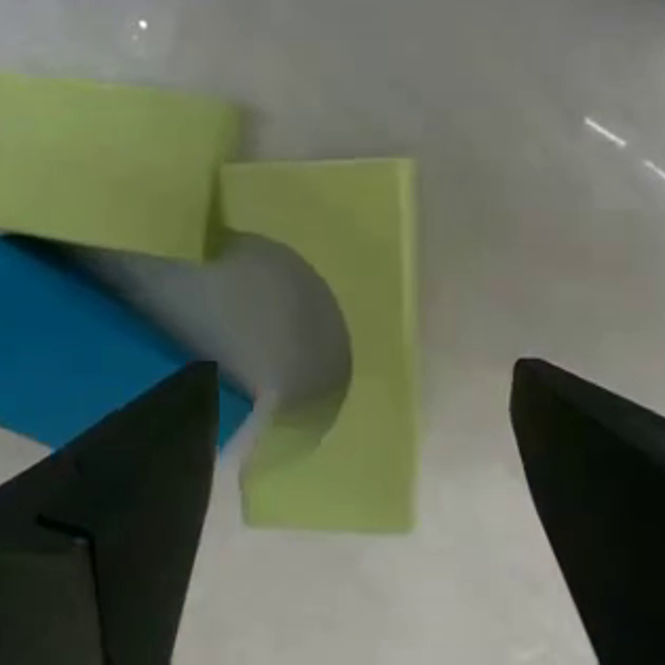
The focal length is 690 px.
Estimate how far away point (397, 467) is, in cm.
10.5
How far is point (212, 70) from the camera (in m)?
0.132
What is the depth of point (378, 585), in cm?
14.6
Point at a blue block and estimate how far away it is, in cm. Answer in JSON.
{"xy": [22, 347], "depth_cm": 12.4}
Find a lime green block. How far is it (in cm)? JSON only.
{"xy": [64, 159], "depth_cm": 12.1}
